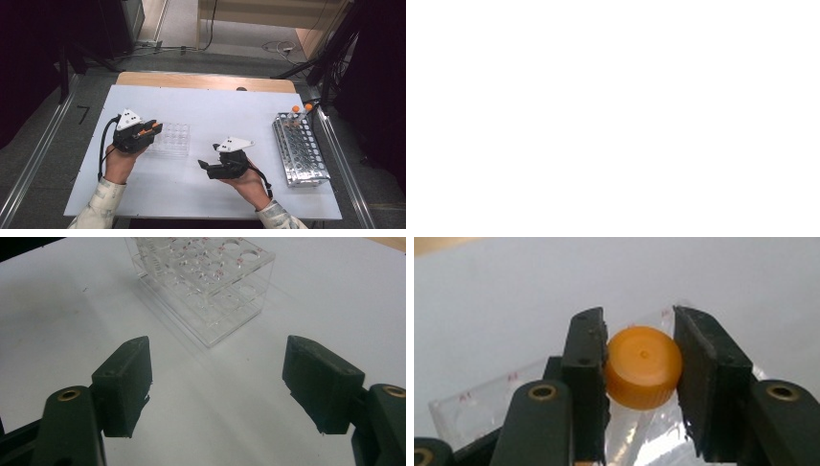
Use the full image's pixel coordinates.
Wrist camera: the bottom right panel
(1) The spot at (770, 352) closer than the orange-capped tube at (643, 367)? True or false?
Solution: False.
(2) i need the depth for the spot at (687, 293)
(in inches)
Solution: 13.1in.
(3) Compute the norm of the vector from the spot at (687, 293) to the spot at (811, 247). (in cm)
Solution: 17.7cm.
